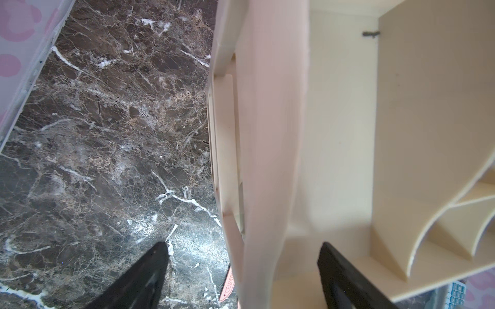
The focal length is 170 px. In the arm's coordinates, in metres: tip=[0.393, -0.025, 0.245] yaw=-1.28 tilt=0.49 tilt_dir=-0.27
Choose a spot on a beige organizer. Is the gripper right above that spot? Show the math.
Beige organizer: pixel (351, 122)
Spot straight below the gripper: (207, 175)
Error right in the picture ≈ 0.076 m
Error up in the picture ≈ 0.068 m
Picture right, in the arm's axes = (cos(yaw), sin(yaw)) = (cos(-1.28), sin(-1.28)) = (0.287, -0.958)
Picture up, in the arm's axes = (-sin(yaw), cos(yaw)) = (0.958, 0.287)
Move = error right × picture right + error up × picture up = 0.076 × (0.287, -0.958) + 0.068 × (0.958, 0.287) = (0.087, -0.053) m
New position = tip + move = (0.393, -0.025) + (0.087, -0.053) = (0.480, -0.078) m
Distance to move = √(0.087² + (-0.053)²) = 0.102 m
Lined up (within 0.02 m)? 0.102 ≥ 0.02, so no
